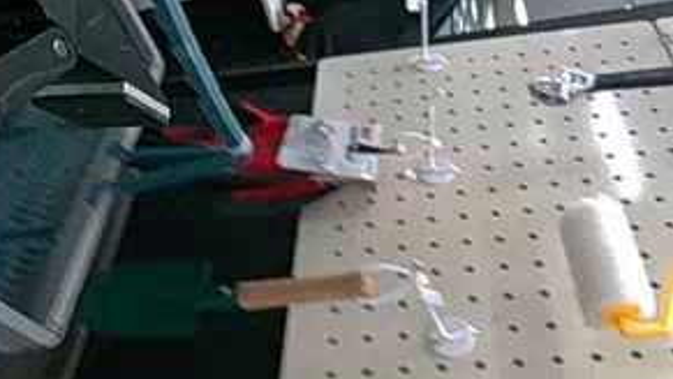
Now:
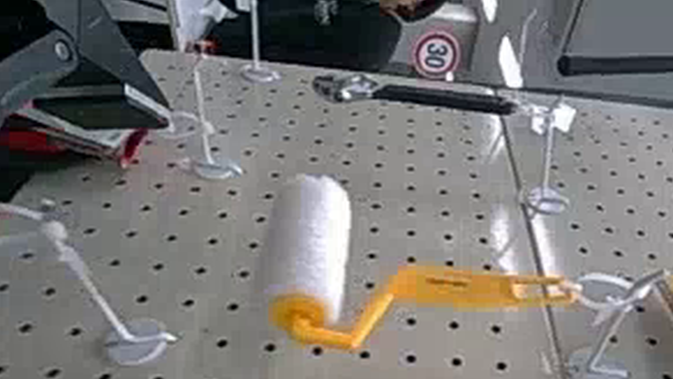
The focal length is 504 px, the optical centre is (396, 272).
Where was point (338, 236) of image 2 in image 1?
[631, 247]
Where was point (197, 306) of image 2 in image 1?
[480, 300]
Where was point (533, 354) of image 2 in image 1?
out of view
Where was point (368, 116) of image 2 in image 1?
hidden
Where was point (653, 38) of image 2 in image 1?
out of view
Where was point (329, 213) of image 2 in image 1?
[619, 230]
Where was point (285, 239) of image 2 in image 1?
[596, 259]
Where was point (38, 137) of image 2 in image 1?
[309, 182]
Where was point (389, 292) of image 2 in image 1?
out of view
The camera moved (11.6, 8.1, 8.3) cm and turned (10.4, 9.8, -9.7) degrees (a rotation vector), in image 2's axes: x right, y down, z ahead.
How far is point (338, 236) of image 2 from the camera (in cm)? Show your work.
In image 1: (631, 247)
Lens distortion: small
Corrected for the turn = (631, 247) rotated by (-10.4, -9.8, 9.7) degrees = (529, 369)
Parallax in x = 529 - 338 = 191 px
Pixels from centre = 529 - 396 = 133 px
Depth = (focal length · move right - pixels from centre · move ahead) / parallax = (504 · 11.6 - 133 · 8.3) / 191 = (5846.4 - 1103.9) / 191 = 4742.5 / 191 = 24.8 cm
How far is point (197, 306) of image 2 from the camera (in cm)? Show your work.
In image 1: (480, 300)
Lens distortion: small
Corrected for the turn = (480, 300) rotated by (-10.4, -9.8, 9.7) degrees = (381, 399)
Parallax in x = 381 - 197 = 184 px
Pixels from centre = 381 - 396 = -15 px
Depth = (focal length · move right - pixels from centre · move ahead) / parallax = (504 · 11.6 - (-15) · 8.3) / 184 = (5846.4 - (-124.5)) / 184 = 5970.9 / 184 = 32.5 cm
